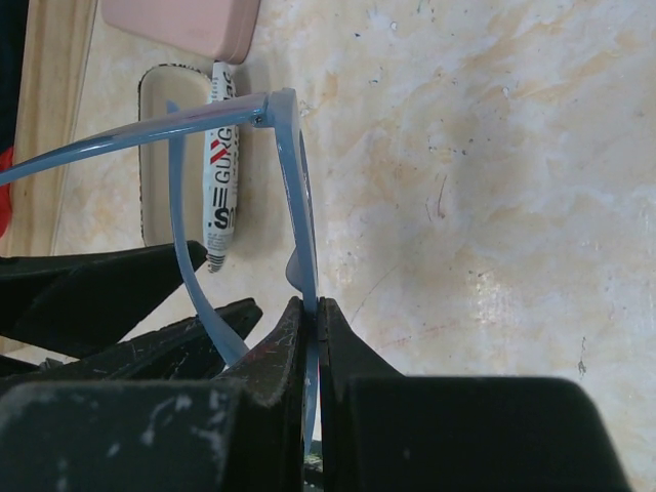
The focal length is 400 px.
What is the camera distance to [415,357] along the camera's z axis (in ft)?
0.913

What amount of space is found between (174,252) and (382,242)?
0.142 m

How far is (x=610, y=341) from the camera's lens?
8.54 inches

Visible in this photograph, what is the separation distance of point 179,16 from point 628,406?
1.308 feet

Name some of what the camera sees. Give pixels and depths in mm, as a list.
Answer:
- grey-blue sunglasses [295, 174]: 98 mm
- pink case [185, 21]: 308 mm
- printed case [221, 164]: 286 mm

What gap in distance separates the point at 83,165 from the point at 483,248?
0.447 meters

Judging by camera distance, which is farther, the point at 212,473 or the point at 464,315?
the point at 464,315

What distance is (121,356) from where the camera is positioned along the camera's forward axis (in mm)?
133

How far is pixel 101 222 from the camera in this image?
458mm

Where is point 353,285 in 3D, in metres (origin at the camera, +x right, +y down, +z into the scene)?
(0.019, 0.027, 0.297)

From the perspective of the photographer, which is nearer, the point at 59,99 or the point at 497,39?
the point at 497,39

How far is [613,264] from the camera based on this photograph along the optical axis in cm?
21.2

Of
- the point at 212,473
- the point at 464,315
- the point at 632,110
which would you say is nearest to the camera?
the point at 212,473

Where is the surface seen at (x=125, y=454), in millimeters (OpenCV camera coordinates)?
(-15, 16, 30)

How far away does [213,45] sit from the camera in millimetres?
298

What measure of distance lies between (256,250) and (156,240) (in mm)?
86

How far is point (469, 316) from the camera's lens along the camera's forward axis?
255 mm

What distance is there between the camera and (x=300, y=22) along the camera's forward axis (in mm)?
290
